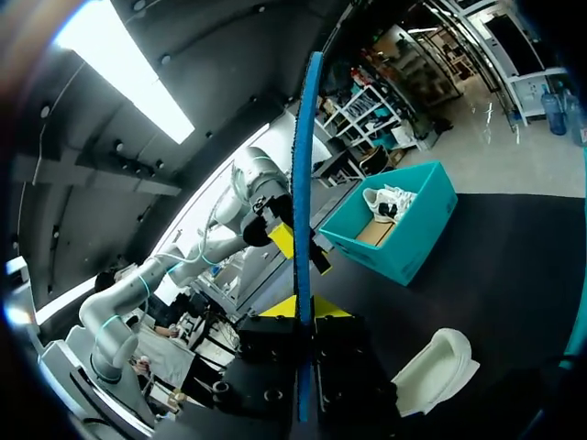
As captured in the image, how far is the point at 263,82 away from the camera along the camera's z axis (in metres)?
3.672

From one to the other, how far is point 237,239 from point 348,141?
4.624m

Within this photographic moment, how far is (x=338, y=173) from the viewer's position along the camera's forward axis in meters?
3.857

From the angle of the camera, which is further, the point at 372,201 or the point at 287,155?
the point at 287,155

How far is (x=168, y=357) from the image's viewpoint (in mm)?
857

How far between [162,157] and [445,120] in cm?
550.7

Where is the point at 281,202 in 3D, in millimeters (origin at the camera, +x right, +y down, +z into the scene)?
(-41, -39, 315)

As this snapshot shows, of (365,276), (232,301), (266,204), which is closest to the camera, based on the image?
(266,204)

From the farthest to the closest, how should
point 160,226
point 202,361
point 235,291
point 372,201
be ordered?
point 160,226
point 235,291
point 202,361
point 372,201

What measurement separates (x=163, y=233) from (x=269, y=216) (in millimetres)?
5362

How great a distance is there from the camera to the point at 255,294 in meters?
1.226

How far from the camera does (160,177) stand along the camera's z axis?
3.228 m

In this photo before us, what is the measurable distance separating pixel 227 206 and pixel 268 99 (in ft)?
17.012

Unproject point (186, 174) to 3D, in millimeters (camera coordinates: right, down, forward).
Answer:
(-3039, -1305, 4109)

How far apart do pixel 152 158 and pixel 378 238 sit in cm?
407.4

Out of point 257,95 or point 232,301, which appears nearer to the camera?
point 232,301

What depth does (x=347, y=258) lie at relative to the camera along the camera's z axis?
688 mm

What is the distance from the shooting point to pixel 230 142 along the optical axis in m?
4.273

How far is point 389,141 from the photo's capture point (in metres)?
3.296

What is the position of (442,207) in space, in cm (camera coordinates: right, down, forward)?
(34.7, -4.6, 40.0)

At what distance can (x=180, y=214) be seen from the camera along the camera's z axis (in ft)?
13.592

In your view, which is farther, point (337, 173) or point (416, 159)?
point (337, 173)

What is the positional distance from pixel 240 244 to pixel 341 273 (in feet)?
1.147
